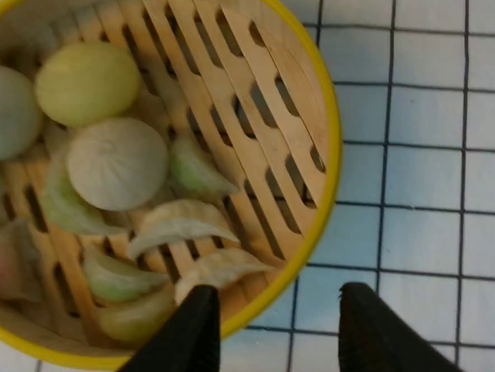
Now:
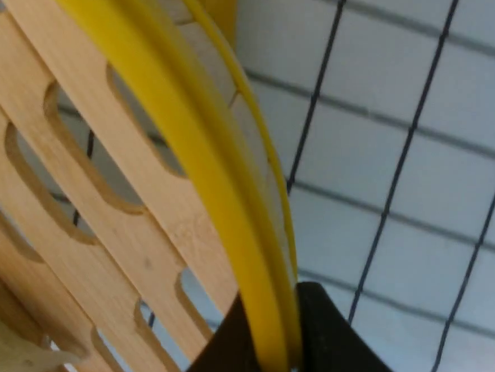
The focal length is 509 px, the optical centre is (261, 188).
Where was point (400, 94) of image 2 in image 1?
out of view
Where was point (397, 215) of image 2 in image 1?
out of view
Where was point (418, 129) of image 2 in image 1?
out of view
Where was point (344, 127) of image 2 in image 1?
out of view
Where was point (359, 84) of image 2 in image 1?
out of view
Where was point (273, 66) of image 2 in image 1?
out of view
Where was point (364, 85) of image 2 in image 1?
out of view
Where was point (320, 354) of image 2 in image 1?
on the gripper
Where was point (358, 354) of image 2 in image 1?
on the gripper
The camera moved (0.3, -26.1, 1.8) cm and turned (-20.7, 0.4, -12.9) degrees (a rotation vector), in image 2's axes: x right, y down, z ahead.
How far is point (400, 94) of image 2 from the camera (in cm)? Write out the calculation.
Match in image 1: out of view, so can't triangulate
Depth by eye: about 23.6 cm
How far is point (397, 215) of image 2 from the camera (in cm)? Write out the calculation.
Match in image 1: out of view, so can't triangulate
Depth by eye: about 24.8 cm
